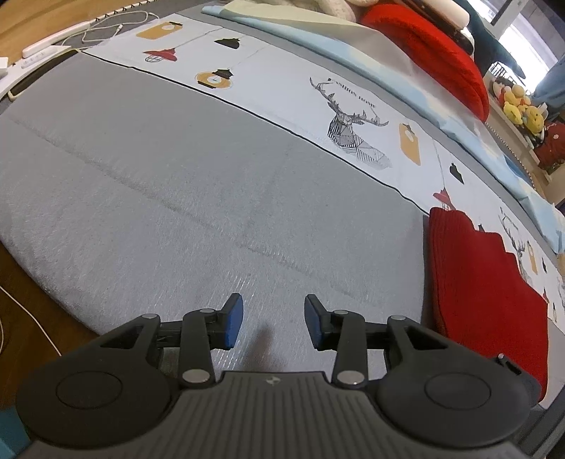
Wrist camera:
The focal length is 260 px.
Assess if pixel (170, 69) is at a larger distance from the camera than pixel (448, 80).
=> no
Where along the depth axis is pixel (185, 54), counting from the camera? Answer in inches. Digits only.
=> 15.3
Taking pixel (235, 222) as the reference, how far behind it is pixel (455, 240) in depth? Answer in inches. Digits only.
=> 2.6
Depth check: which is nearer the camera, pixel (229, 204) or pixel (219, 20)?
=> pixel (229, 204)
